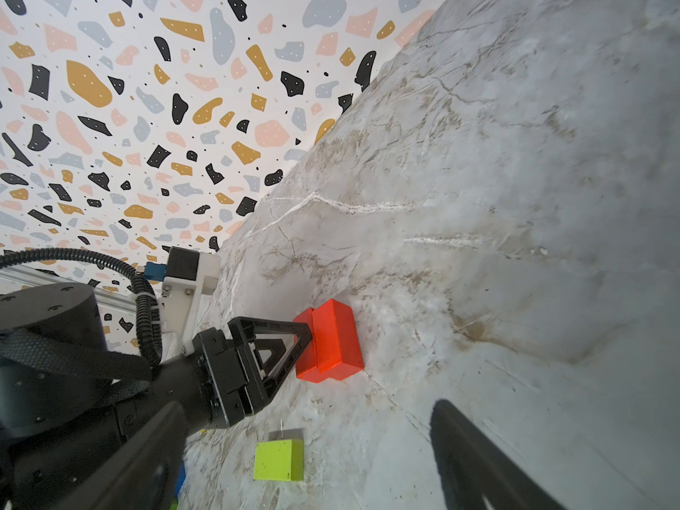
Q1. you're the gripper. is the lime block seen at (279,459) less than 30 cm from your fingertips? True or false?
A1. true

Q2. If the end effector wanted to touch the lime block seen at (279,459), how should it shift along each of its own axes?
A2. 2.6 cm left, 19.5 cm down, 9.7 cm forward

